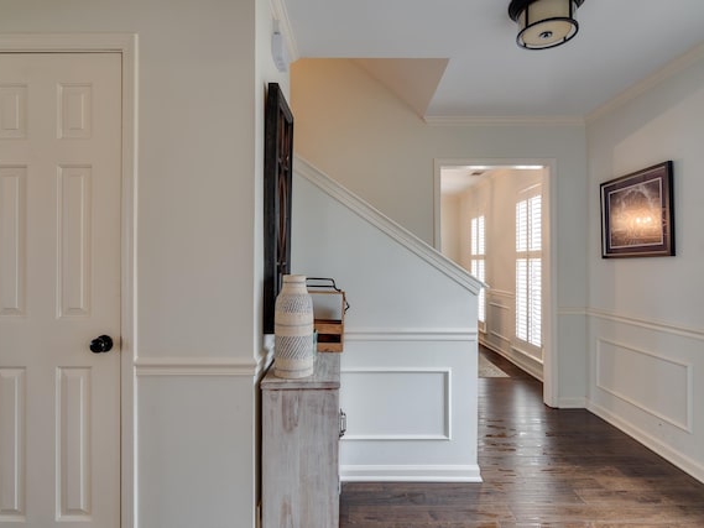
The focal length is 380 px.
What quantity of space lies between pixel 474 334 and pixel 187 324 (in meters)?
1.52

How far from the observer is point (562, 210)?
10.9 feet

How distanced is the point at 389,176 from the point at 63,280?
8.03ft

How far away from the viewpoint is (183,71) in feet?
4.95

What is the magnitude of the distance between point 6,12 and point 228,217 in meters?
1.19

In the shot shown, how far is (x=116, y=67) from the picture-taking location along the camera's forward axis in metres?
1.50

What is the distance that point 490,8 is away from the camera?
1893 millimetres

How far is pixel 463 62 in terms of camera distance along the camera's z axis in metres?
2.42

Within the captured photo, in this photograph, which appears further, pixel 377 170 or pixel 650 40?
pixel 377 170

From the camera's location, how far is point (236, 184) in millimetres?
1518

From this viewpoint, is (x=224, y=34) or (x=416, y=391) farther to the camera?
(x=416, y=391)

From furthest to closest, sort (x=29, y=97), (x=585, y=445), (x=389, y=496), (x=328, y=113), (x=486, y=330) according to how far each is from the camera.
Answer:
1. (x=486, y=330)
2. (x=328, y=113)
3. (x=585, y=445)
4. (x=389, y=496)
5. (x=29, y=97)

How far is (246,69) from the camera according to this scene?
1.52 metres

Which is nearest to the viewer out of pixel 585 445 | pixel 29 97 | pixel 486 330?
pixel 29 97

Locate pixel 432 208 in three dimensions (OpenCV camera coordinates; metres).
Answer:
(0.69, -0.48, 3.28)

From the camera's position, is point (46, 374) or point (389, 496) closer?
point (46, 374)

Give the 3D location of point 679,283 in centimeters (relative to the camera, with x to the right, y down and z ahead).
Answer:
(207, 13, 242)

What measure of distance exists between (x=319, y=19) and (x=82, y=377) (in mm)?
2020

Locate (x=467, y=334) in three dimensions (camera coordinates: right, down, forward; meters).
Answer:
(0.66, 0.40, 2.18)

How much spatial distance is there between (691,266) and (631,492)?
1376 millimetres

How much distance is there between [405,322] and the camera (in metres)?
2.20

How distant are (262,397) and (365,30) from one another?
6.42ft

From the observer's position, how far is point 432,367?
219 cm
